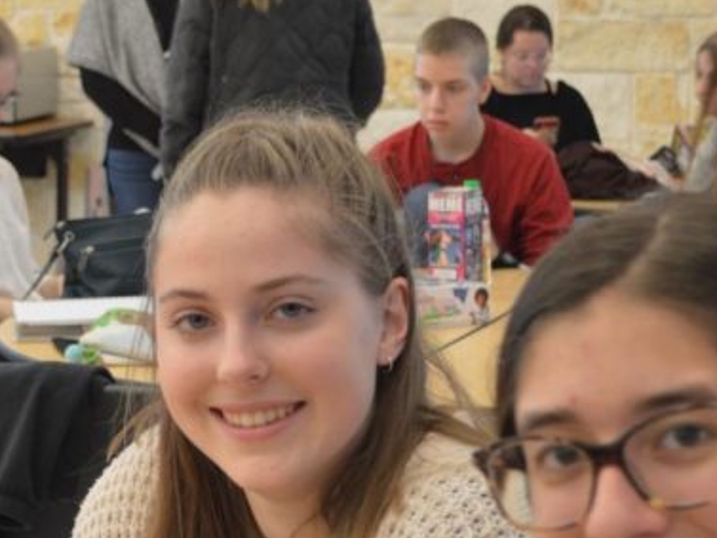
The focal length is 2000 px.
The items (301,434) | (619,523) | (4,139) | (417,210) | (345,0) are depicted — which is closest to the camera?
(619,523)

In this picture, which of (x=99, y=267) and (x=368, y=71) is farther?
(x=368, y=71)

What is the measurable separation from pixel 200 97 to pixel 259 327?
366 centimetres

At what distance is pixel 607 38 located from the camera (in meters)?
8.19

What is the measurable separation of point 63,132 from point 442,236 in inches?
181

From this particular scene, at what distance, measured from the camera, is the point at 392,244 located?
1812mm

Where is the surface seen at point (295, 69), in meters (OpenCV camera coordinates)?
(-0.16, -0.51, 5.14)

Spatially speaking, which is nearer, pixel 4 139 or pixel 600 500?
pixel 600 500

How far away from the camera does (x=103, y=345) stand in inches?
141

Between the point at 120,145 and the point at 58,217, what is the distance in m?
2.18

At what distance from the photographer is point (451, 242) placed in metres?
4.18

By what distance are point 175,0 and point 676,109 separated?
2.39 meters

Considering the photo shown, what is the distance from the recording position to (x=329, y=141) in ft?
5.99

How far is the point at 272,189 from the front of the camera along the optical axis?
174 centimetres

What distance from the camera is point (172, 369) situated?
1700 mm

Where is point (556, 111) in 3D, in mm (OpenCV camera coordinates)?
(710, -569, 7271)

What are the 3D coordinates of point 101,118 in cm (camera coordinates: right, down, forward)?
(-112, -66, 870)

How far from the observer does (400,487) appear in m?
1.72

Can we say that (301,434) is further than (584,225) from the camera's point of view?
Yes

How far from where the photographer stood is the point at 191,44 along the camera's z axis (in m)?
5.25

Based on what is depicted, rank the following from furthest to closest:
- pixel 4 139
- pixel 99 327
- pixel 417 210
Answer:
pixel 4 139, pixel 417 210, pixel 99 327

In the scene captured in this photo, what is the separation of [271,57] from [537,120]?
216 cm

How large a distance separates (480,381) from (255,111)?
4.89 feet
